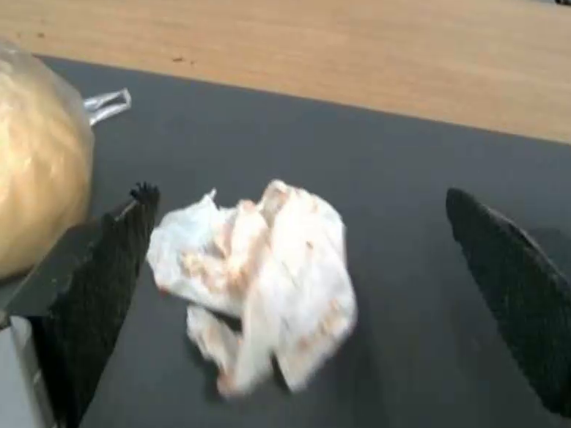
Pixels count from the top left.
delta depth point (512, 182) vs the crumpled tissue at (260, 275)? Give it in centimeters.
~9.5 cm.
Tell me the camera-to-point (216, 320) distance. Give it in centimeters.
~13.9 cm.
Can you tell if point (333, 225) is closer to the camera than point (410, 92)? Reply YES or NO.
YES.
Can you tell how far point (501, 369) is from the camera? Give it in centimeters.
~15.5 cm.
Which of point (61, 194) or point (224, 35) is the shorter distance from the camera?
Point (61, 194).
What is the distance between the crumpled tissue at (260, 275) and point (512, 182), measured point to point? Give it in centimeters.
~18.5 cm.
